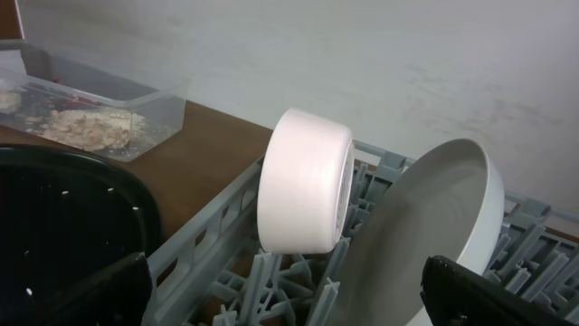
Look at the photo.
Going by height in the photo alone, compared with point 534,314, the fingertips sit higher.
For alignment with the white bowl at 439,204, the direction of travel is right.
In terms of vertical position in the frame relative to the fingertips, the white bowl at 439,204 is further up.
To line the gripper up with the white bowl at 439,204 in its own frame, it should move 5.0 inches right and 2.4 inches down.
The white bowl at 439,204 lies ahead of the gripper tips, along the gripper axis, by 5.4 inches.
